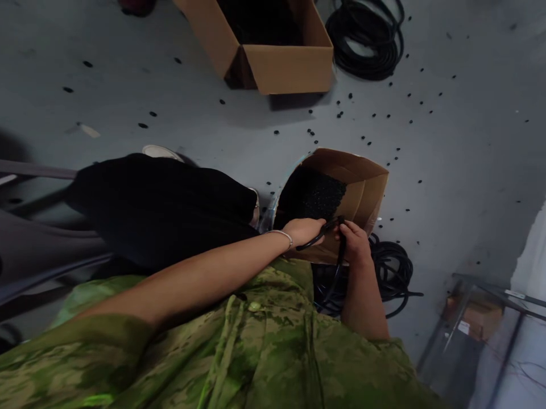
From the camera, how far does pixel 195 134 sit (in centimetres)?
80.5

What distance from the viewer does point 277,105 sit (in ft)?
2.671

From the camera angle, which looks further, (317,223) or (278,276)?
(317,223)

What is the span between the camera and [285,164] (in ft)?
2.715

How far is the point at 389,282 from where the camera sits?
34.08 inches

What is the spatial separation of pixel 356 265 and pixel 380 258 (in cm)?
60.2

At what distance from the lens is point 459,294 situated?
37.47 inches

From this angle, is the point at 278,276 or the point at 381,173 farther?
the point at 381,173

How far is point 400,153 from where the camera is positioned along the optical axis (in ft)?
2.931

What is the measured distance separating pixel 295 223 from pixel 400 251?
865mm

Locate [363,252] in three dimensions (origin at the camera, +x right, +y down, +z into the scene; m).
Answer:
(0.195, 0.140, 0.358)

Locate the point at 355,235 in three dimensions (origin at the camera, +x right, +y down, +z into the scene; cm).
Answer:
(18.5, 9.6, 37.8)

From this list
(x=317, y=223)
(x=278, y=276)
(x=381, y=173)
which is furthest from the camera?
(x=381, y=173)

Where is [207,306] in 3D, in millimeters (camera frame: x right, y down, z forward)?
(-65, 143, 215)

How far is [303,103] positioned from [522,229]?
7.461 feet

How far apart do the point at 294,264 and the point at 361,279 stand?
14.7cm

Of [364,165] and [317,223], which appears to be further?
[364,165]

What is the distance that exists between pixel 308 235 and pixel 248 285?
0.142m

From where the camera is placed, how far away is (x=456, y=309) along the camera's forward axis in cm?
87.2

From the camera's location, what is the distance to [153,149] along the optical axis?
0.706 m

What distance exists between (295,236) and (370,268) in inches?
7.64

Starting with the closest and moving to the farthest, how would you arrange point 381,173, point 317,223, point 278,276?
point 278,276 → point 317,223 → point 381,173

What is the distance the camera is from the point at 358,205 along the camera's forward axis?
63.1 centimetres
